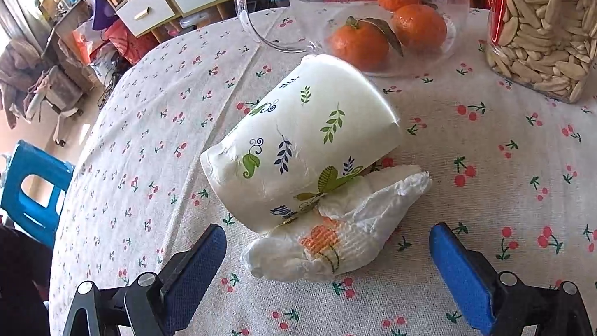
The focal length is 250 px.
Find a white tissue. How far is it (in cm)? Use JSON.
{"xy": [344, 234], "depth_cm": 10.0}
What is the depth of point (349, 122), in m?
0.097
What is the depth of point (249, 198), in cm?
9.8
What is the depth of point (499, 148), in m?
0.122
